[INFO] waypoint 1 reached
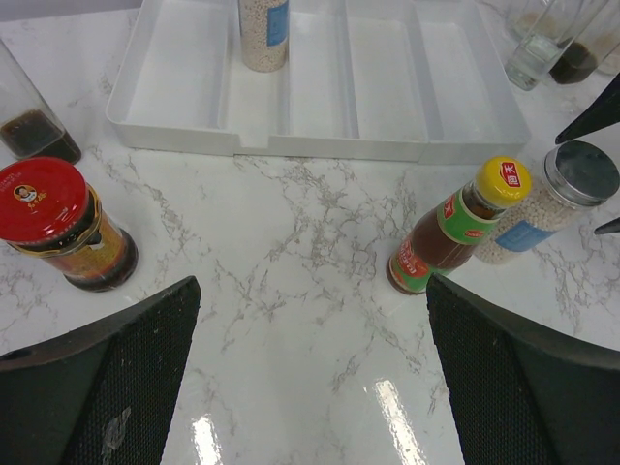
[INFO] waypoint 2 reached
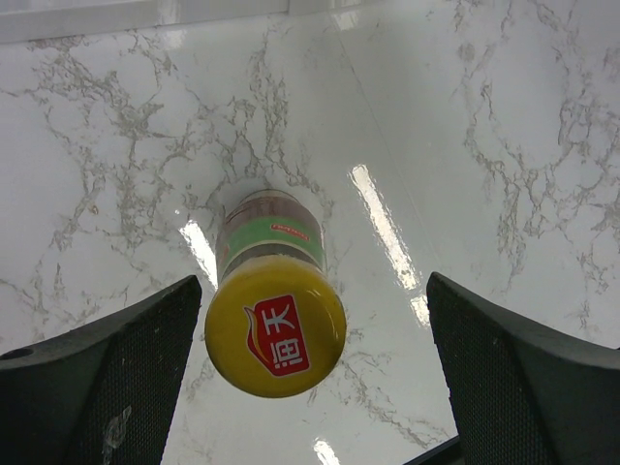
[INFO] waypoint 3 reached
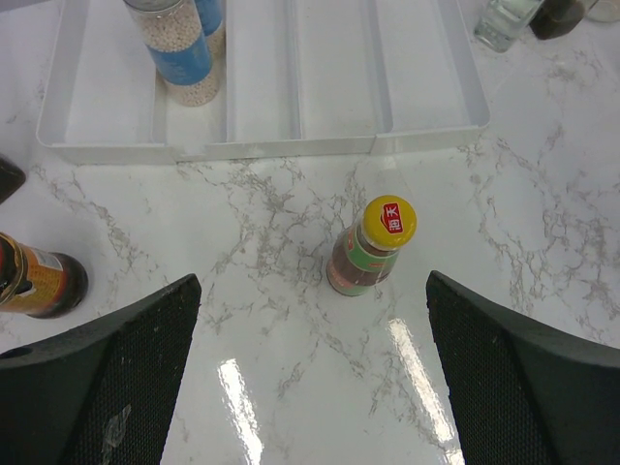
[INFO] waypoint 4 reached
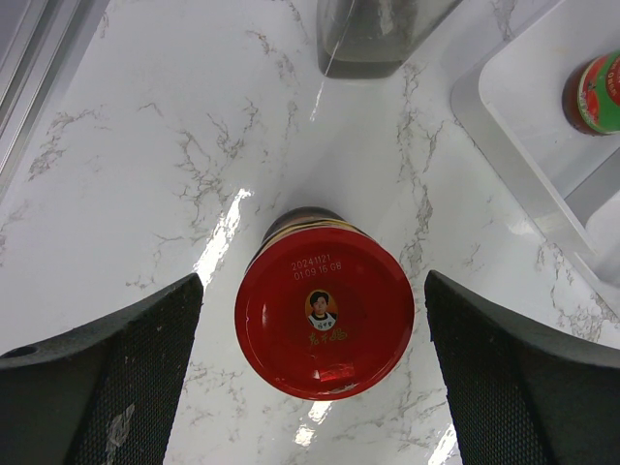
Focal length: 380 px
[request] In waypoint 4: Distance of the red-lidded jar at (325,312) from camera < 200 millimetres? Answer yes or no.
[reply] Yes
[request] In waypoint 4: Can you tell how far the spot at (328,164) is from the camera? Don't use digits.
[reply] Two hundred sixty-four millimetres
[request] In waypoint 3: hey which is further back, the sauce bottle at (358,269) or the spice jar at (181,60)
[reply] The spice jar
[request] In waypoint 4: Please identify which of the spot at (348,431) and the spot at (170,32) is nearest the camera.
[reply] The spot at (170,32)
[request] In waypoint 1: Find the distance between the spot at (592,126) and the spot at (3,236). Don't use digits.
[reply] Four hundred sixty-one millimetres
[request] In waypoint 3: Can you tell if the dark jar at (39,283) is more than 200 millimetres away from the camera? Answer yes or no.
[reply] Yes
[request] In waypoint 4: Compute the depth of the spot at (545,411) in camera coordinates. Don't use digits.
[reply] Seventy millimetres
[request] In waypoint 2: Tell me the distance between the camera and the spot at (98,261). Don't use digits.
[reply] Two hundred sixty millimetres
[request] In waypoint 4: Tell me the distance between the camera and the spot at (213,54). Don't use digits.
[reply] Two hundred fifty millimetres
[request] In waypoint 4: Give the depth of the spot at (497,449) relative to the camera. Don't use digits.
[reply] Ninety millimetres
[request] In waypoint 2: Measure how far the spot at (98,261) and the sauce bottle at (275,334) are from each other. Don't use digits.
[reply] Two hundred twenty-five millimetres
